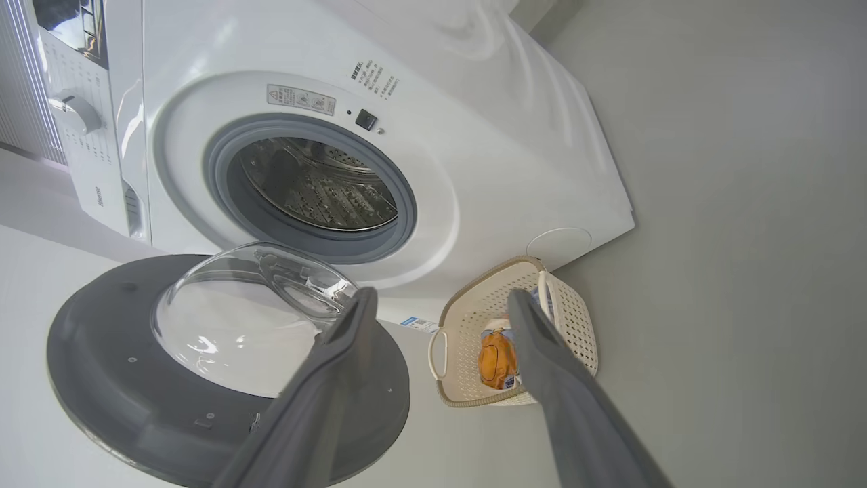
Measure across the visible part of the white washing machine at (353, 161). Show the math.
True span ≈ 91.9 cm
Edges: (68, 161), (612, 161)
Span in pixels = 612 - 68 = 544 px
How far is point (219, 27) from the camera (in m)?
0.33
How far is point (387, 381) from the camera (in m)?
0.48
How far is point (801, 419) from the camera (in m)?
0.33
